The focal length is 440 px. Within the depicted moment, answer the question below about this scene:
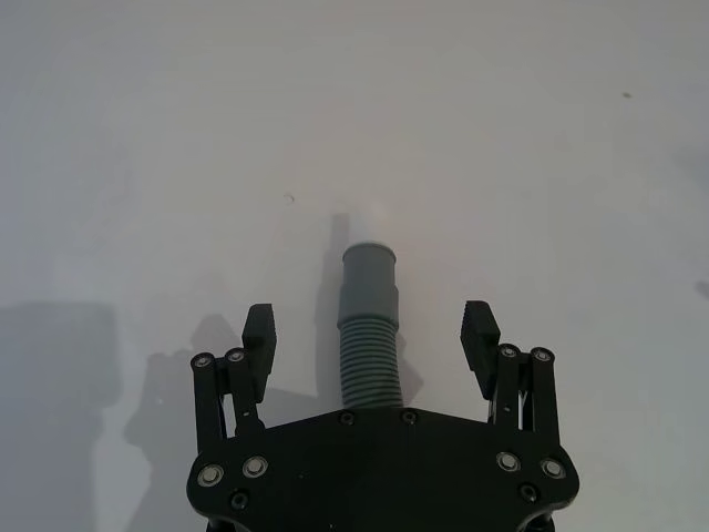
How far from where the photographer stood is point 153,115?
23.9 cm

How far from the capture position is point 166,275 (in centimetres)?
20.5

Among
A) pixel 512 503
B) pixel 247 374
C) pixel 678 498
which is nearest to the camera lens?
pixel 512 503

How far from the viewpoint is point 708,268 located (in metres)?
0.246

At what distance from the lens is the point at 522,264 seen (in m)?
0.228

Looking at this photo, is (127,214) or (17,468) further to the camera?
(127,214)

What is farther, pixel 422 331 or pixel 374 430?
pixel 422 331

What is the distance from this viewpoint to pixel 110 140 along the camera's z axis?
0.228 metres

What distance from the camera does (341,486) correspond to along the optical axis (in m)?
0.096

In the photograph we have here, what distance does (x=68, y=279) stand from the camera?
0.648 ft

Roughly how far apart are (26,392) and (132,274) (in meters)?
0.063

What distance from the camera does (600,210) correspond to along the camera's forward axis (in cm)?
25.4

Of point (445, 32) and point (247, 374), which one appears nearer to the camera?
point (247, 374)

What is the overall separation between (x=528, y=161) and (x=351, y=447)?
21.9 centimetres

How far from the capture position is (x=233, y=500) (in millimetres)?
94

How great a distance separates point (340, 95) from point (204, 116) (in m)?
0.081

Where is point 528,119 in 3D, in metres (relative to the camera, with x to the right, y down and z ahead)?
(0.113, -0.096, 0.280)

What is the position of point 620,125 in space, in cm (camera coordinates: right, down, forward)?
(18.1, -9.6, 29.2)

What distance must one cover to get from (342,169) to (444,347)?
111 millimetres

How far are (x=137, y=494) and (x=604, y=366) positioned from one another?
212mm

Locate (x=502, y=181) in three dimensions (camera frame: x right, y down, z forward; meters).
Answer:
(0.086, -0.050, 0.252)

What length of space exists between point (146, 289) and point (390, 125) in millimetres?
162

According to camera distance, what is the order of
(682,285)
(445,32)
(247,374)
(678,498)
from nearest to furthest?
(247,374) → (678,498) → (682,285) → (445,32)
